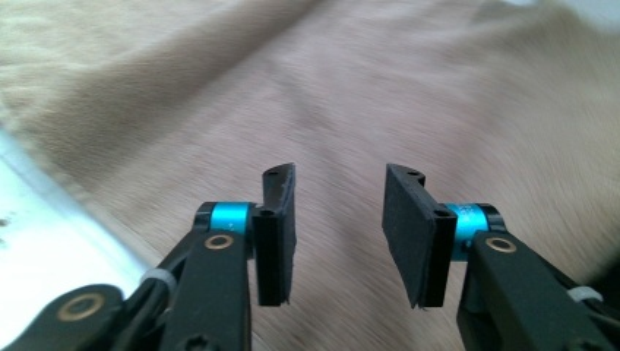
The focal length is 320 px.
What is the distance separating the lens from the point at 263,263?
0.077m

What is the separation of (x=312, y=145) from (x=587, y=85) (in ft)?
0.659

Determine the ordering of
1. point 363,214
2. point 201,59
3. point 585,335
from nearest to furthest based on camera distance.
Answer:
point 585,335 < point 363,214 < point 201,59

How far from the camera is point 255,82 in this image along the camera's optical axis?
21.8cm

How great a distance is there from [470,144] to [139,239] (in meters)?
0.190

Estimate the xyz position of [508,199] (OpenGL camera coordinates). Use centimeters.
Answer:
(10.7, -1.3, -17.0)

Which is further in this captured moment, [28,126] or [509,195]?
[28,126]

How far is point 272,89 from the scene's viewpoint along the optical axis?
215mm

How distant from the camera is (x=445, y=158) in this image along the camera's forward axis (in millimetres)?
185

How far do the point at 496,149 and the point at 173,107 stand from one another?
7.94 inches

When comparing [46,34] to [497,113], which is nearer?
[497,113]

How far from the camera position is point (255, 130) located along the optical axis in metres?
0.194

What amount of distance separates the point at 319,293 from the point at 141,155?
5.00 inches

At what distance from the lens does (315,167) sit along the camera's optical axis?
179mm

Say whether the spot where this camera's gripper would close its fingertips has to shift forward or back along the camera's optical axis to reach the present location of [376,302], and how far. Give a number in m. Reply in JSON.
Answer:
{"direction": "forward", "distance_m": 0.026}

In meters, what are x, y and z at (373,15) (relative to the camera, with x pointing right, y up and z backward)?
(0.055, 0.139, -0.273)

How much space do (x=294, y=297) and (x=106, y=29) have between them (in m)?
0.264

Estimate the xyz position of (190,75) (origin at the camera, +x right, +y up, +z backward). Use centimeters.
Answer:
(-8.3, 7.0, -22.1)

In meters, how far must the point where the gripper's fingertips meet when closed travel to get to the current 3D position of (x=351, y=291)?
0.053

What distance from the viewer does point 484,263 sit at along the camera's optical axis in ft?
0.211

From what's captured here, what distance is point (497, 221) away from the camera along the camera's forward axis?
0.256 feet

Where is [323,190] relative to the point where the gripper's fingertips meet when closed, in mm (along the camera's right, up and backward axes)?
(-2, -1, -57)

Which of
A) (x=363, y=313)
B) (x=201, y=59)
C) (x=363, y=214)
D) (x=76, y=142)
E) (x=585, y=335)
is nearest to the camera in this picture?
(x=585, y=335)

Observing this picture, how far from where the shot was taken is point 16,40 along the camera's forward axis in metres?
0.253

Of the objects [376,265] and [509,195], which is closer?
[376,265]

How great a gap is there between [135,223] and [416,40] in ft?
0.782

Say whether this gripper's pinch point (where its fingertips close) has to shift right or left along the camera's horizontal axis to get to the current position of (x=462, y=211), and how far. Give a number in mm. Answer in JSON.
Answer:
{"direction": "right", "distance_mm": 29}
